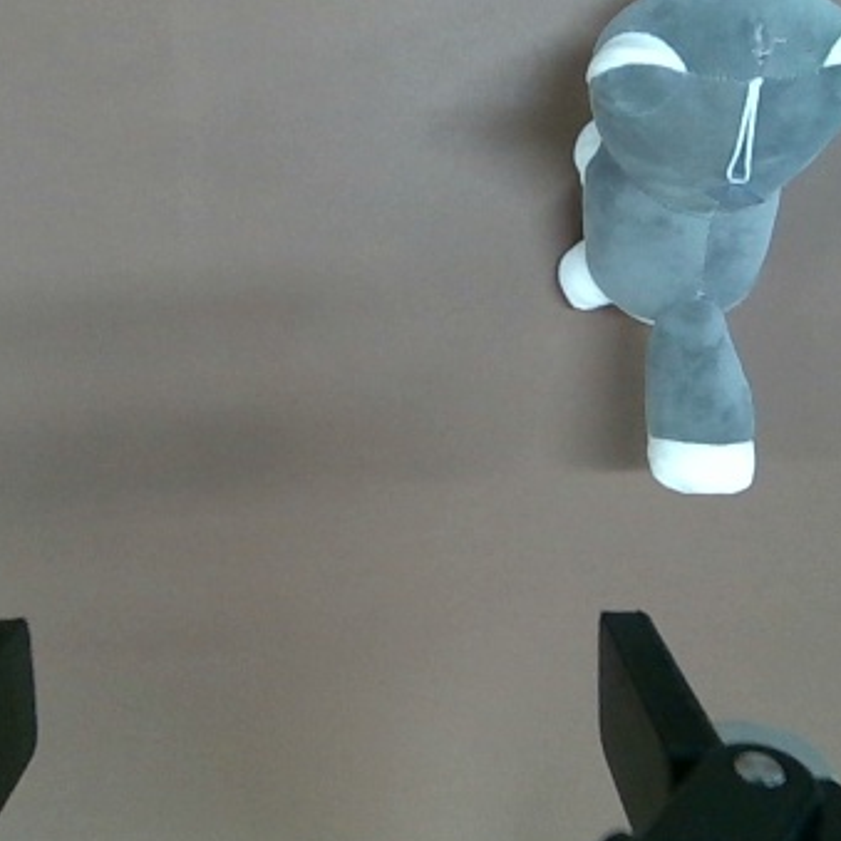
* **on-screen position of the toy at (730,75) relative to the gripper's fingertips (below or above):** above
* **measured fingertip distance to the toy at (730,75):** 323 mm
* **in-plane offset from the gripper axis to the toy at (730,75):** 161 mm to the right, 117 mm up
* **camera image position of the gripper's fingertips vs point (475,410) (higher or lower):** lower
